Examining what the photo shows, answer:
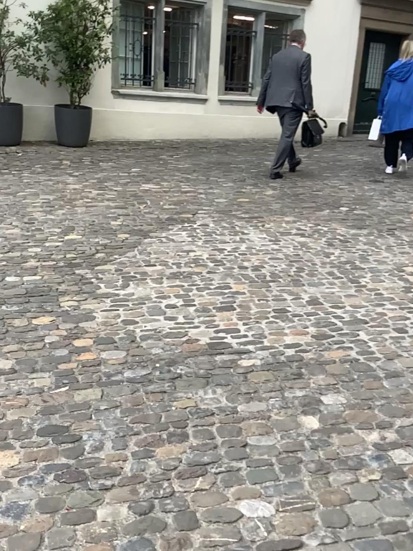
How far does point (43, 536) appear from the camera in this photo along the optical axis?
1.99 m

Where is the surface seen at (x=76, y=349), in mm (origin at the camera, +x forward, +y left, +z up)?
(3261, 611, -351)

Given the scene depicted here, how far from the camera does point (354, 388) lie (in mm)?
2918

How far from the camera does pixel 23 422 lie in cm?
261

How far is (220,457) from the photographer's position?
2398 mm

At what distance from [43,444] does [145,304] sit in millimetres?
1514

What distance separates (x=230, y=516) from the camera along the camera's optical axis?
209 cm

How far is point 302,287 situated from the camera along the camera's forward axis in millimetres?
4232

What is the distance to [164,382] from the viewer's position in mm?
2957

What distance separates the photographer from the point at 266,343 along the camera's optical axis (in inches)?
133

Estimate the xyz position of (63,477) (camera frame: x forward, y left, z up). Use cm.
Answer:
(227, 47, -66)

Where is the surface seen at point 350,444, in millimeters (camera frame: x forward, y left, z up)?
(2486, -528, -619)

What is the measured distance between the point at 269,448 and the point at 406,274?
95.0 inches

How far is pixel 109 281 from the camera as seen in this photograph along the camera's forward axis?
428 centimetres
